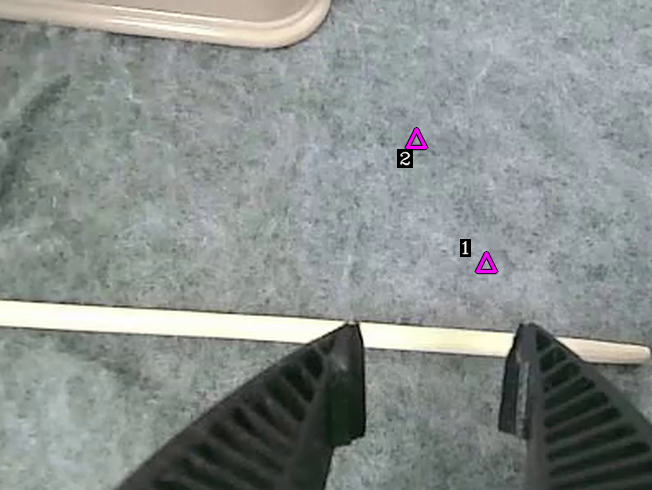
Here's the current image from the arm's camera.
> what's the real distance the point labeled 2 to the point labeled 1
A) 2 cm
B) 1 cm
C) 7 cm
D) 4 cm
D)
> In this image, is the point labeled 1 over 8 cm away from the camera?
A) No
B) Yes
B)
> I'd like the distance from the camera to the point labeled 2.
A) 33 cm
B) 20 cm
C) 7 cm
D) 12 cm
B)
